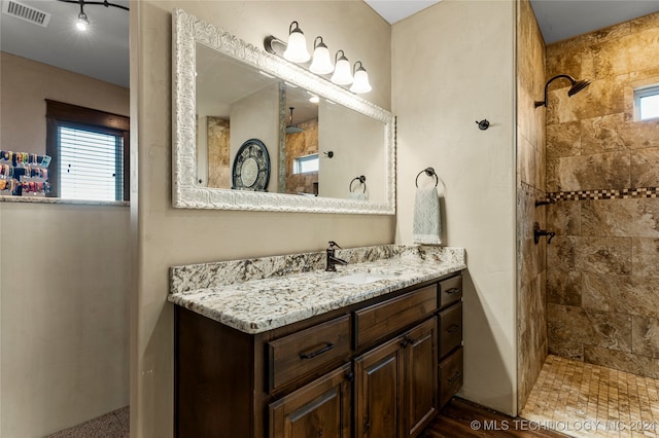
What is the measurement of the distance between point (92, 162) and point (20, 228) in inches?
90.3

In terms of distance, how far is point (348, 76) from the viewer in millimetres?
2012

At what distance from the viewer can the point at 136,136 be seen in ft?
4.03

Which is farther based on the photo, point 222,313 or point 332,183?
point 332,183

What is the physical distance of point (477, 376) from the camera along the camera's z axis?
210 centimetres

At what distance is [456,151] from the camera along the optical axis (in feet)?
7.18

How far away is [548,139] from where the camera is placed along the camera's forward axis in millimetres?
2912

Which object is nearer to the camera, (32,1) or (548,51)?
(32,1)

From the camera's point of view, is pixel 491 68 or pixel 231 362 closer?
pixel 231 362

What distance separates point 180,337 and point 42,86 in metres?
3.39

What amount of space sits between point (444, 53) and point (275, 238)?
5.81 feet

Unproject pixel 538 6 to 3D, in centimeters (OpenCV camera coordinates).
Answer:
(153, -156, 235)

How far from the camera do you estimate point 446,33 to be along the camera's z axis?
225cm

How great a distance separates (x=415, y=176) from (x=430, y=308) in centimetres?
105

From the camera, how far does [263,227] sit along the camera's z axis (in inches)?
64.0

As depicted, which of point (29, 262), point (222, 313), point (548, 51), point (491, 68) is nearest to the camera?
point (222, 313)

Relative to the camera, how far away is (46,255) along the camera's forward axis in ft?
5.54

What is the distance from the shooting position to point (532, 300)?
7.70ft

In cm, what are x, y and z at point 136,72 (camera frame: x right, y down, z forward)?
(-74, -56, 123)

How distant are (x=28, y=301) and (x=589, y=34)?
4.38 meters

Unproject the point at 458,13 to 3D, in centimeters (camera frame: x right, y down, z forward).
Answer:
(89, -141, 219)

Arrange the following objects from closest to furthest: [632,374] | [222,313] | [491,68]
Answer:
[222,313] < [491,68] < [632,374]

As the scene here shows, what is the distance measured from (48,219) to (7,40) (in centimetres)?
222
